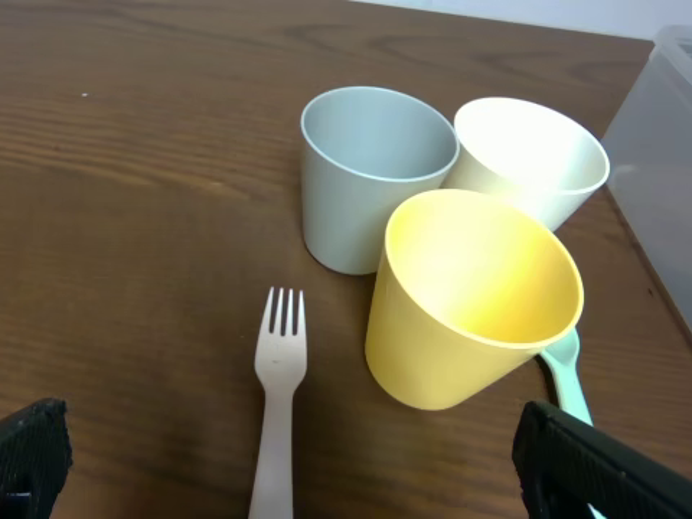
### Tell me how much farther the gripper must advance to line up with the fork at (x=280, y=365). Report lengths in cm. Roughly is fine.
11 cm ahead.

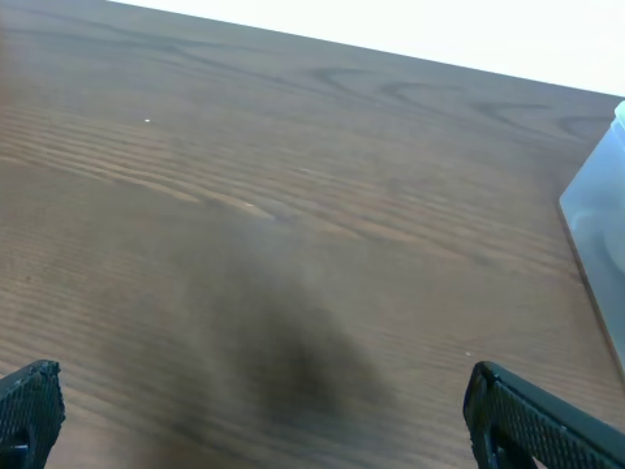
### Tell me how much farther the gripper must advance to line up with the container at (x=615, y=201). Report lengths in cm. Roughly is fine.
22 cm ahead.

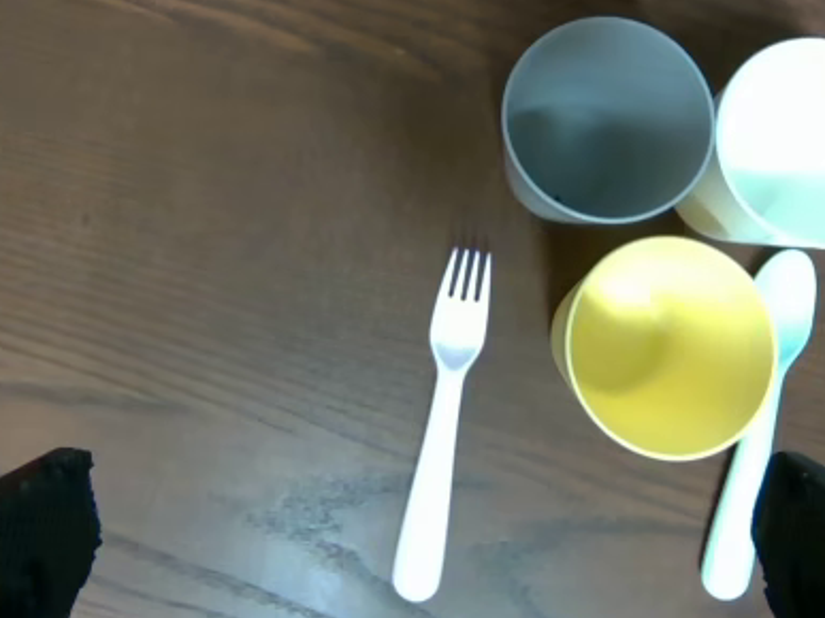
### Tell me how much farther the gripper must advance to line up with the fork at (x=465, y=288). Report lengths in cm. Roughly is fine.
21 cm ahead.

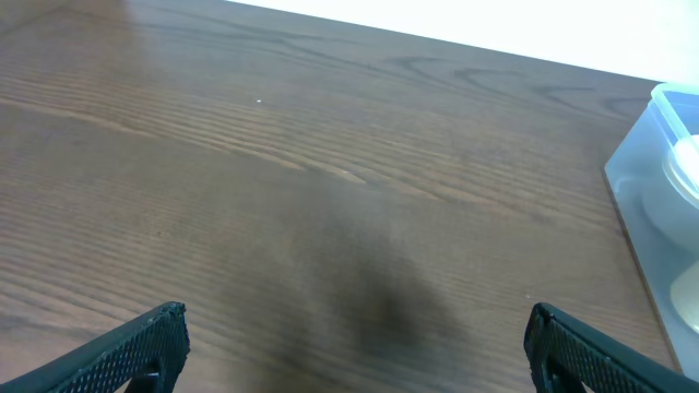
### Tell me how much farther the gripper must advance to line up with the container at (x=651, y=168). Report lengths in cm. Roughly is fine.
22 cm ahead.

